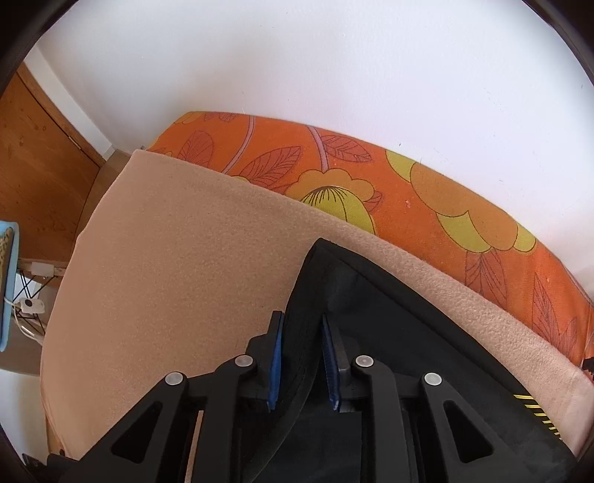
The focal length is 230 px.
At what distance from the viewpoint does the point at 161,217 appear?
181 millimetres

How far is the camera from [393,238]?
0.486ft

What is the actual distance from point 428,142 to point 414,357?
149mm

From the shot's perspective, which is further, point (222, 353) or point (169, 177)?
point (169, 177)

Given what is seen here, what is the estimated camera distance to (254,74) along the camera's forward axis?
6.39 inches

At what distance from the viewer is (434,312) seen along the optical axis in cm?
11.2

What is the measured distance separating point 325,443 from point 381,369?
71 mm

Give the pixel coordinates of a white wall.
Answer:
(334, 56)

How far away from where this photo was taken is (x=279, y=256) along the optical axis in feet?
0.488

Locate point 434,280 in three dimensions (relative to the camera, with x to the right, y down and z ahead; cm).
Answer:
(8.5, 1.5, 12.6)

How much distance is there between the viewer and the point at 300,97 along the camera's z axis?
0.167m

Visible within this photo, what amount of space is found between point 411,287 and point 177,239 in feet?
0.581

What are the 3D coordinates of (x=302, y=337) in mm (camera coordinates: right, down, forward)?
(1, 41, 112)

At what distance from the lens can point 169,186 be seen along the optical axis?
19.6 centimetres

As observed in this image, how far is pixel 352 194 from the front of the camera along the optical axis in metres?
0.165

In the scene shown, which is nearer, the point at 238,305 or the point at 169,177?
the point at 238,305

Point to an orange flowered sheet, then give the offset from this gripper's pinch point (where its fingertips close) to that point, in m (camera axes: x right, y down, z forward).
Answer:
(371, 175), offset (0.056, -0.101, 0.038)

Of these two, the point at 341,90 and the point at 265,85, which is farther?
the point at 265,85

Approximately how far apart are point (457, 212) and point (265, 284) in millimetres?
151
